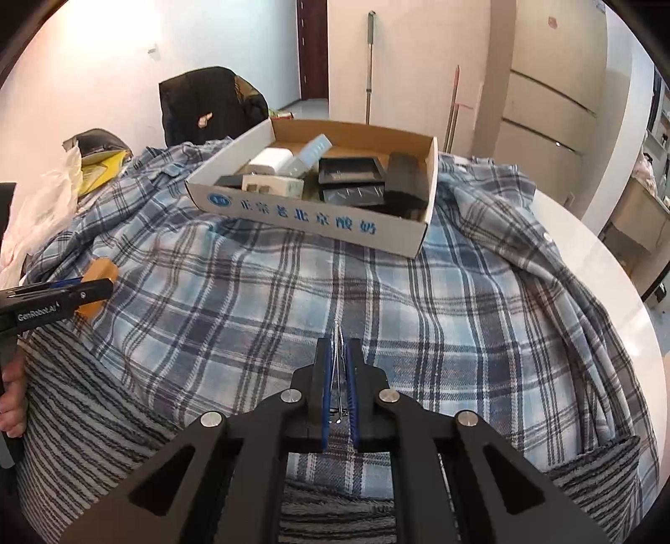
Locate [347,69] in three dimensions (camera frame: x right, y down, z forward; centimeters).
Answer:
(8.4, -127.9, 117.7)

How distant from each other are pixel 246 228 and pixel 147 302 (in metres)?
0.116

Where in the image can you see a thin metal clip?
(337, 356)

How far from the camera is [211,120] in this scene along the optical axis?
3.624ft

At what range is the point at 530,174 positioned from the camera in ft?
3.035

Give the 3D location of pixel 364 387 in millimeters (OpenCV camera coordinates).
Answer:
(11, 37, 83)

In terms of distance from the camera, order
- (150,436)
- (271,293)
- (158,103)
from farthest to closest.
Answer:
(158,103) > (271,293) > (150,436)

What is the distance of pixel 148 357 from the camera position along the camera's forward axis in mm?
143

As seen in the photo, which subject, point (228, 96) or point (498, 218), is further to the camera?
point (228, 96)

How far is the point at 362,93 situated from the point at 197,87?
0.981 meters

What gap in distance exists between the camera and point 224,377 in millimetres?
141

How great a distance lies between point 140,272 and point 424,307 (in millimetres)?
251

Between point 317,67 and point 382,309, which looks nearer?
point 382,309

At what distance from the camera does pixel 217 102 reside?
105.8 cm

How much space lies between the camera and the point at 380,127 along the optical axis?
29.0cm

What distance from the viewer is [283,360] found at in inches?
5.90

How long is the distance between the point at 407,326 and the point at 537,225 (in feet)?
0.663

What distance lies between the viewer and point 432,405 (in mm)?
128
